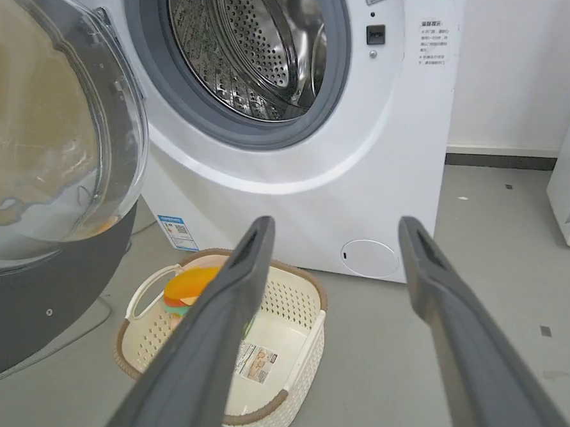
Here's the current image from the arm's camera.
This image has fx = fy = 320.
The distance between the camera and the point at (x=300, y=420) comes out to 19.6 inches.
The point at (x=226, y=324) appears at a camera distance of 3.0 inches.
Between the point at (x=357, y=287) and the point at (x=421, y=234), the one more in the foreground is the point at (x=421, y=234).
The estimated depth of the point at (x=272, y=319) from the camera is 24.9 inches.
In this image, the depth of the point at (x=103, y=383) is roughly 24.7 inches.
The distance between the lens and the point at (x=226, y=110) is 23.5 inches.
The Euclidean distance from the point at (x=421, y=234) to the point at (x=226, y=324) measures 2.5 inches.
